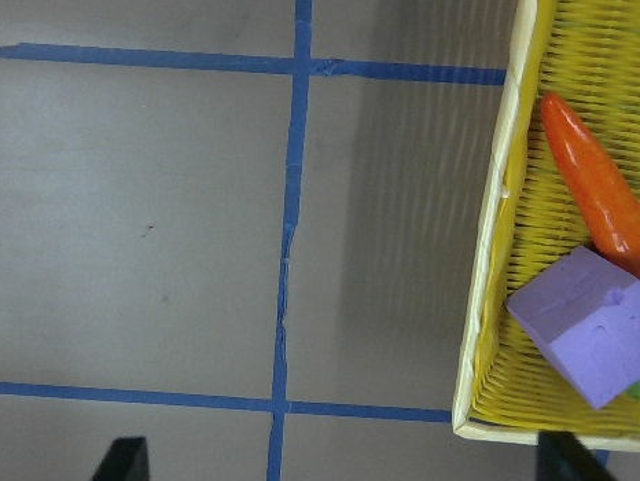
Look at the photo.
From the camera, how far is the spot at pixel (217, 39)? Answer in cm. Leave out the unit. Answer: 38.0
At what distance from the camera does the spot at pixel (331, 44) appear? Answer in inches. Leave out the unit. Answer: 15.1
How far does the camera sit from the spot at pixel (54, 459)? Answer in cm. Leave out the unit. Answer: 47.3
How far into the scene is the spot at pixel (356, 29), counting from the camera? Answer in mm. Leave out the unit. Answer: 380
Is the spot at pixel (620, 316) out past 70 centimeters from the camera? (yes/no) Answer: No
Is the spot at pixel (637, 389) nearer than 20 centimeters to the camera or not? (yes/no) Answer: No
